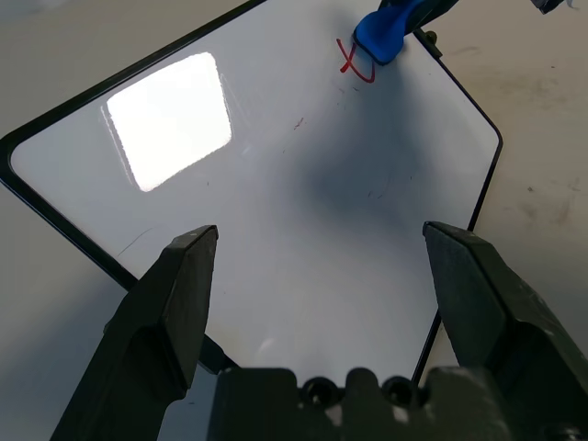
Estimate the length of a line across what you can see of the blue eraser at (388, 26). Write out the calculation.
Real span ~ 3.1 cm
Edges: (365, 16), (404, 33)
Apparent span = sqrt((404 - 365)**2 + (33 - 16)**2) = 43 px
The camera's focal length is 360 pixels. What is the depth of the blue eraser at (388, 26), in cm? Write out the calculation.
Distance = focal length * real span / apparent span = 360 * 3.1 / 43 = 26.0 cm
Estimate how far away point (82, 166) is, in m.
0.14
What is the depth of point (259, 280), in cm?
16.5
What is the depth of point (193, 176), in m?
0.17
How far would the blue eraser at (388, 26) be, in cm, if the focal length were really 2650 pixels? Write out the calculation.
Distance = focal length * real span / apparent span = 2650 * 3.1 / 43 = 191.0 cm
